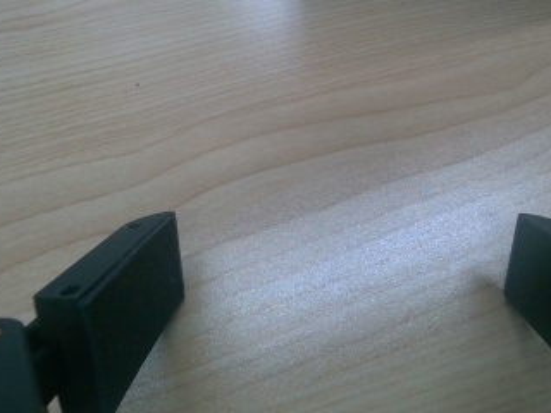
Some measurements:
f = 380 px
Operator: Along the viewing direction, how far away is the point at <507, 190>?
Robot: From where the picture was taken, the point at <507, 190> is about 10.8cm away.
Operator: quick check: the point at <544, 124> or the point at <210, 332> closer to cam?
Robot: In this photo, of the point at <544, 124> and the point at <210, 332>, the one closer to the camera is the point at <210, 332>.
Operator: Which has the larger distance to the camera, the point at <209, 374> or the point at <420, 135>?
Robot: Of the point at <209, 374> and the point at <420, 135>, the one sitting further away is the point at <420, 135>.
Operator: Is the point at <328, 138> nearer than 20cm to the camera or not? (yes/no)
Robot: yes
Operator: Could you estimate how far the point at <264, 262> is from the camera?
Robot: Measured from the camera, the point at <264, 262> is 10.5cm away.
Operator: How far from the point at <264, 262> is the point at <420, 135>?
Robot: The vector from the point at <420, 135> to the point at <264, 262> has a length of 6.6cm.
